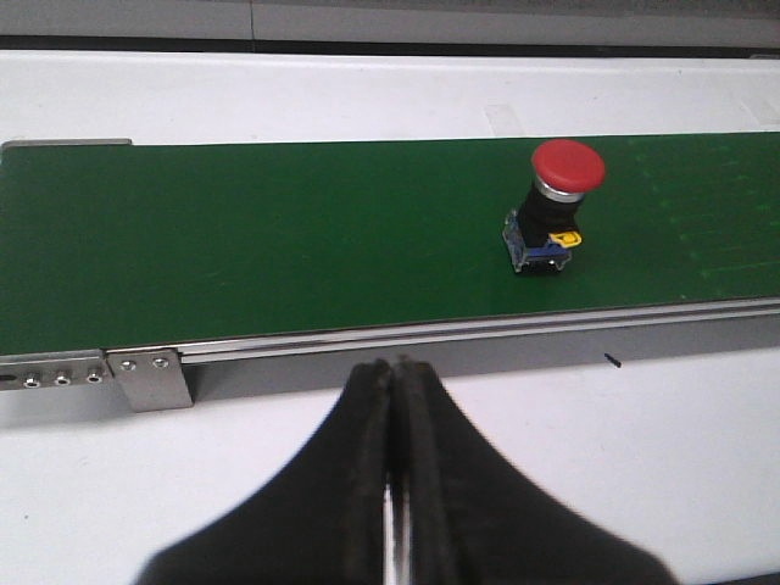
The red button seen at <567, 165> doesn't move. Which way, right or left, does the green conveyor belt seen at <134, 244> need to travel in the image to reach it?
(a) left
(b) right
b
Assess: is the red button seen at <567, 165> too wide for a finger spread of 2 cm?
(a) Yes
(b) No
a
